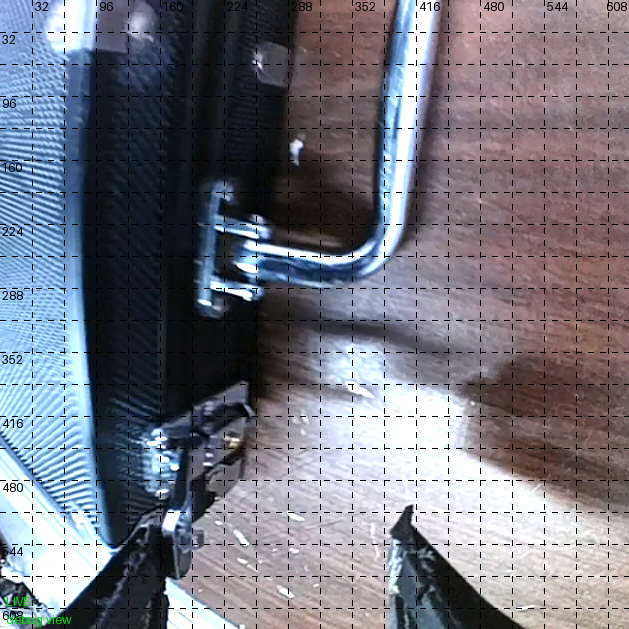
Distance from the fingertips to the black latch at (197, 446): 3.7 cm.
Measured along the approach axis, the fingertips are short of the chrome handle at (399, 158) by 3.6 cm.
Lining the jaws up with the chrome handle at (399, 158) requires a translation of 2.7 cm to the right and 8.1 cm up.
